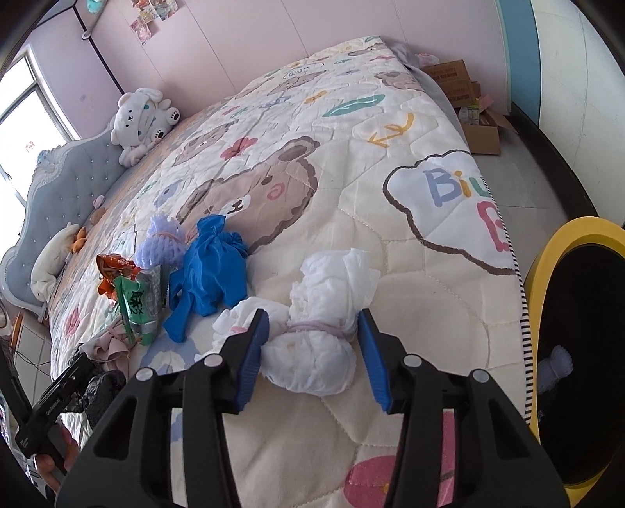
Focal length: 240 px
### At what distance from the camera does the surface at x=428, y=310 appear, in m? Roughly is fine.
0.13m.

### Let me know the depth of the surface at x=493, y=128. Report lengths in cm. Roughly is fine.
84cm.

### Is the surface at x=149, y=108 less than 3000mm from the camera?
Yep.

